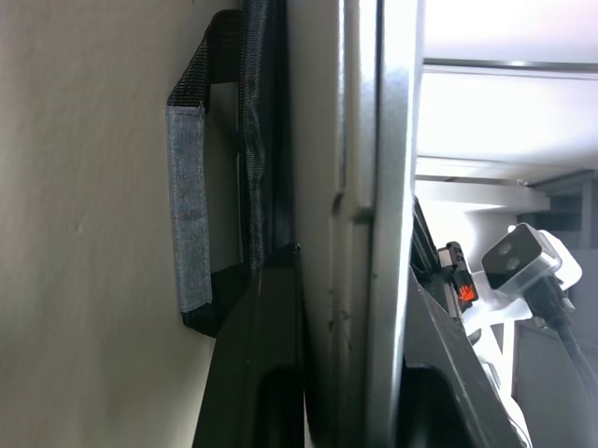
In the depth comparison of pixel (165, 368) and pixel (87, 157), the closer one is pixel (87, 157).
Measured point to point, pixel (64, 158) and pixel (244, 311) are 46 mm apart.
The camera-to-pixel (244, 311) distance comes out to 68 mm.
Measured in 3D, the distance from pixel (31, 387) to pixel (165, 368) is 44 mm.
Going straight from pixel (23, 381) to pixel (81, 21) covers 70 mm.
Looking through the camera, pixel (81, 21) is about 72 mm away.
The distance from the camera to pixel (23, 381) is 64 mm.
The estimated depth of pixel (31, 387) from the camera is 66 mm.
